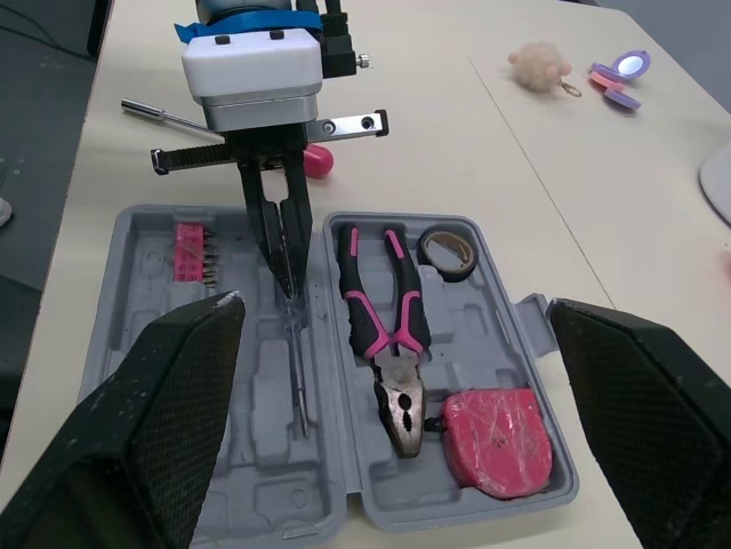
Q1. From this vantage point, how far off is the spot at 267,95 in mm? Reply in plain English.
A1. The spot at 267,95 lies at roughly 154mm from the camera.

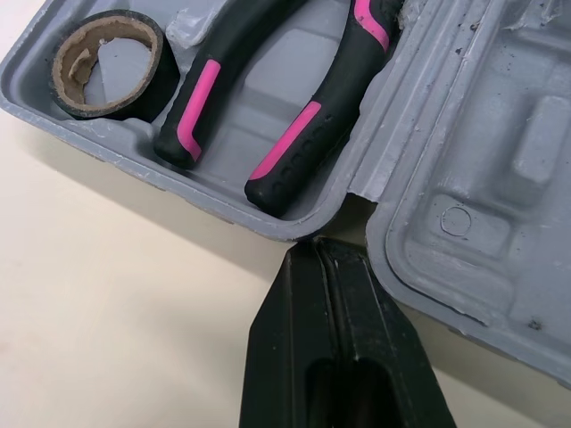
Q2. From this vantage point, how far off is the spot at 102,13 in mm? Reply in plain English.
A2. The spot at 102,13 lies at roughly 118mm from the camera.

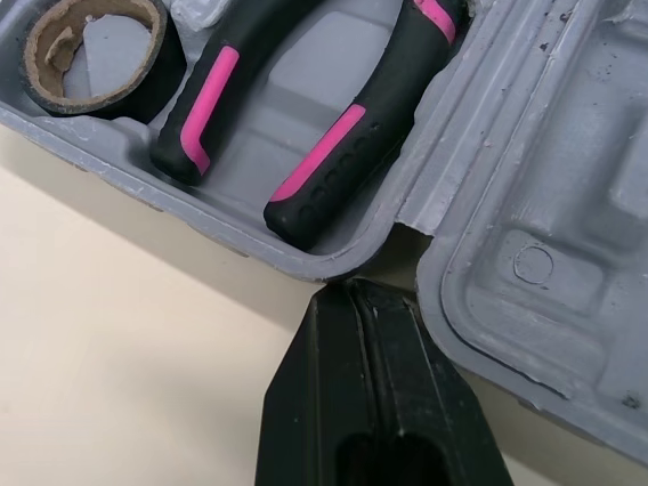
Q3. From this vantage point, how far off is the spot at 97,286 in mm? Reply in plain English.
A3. The spot at 97,286 lies at roughly 111mm from the camera.

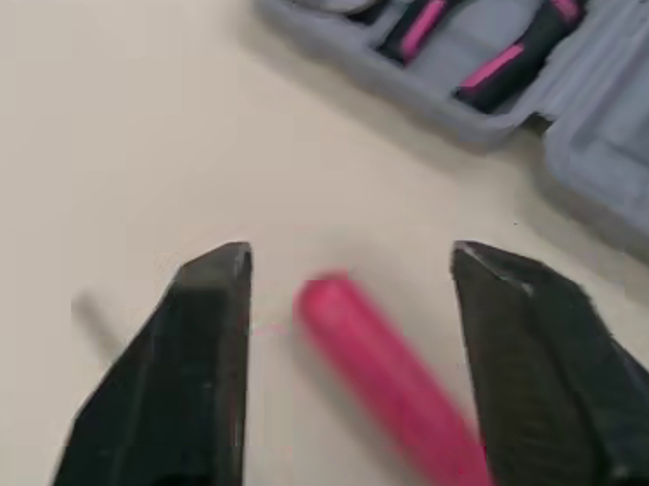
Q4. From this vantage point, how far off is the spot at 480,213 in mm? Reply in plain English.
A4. The spot at 480,213 lies at roughly 229mm from the camera.

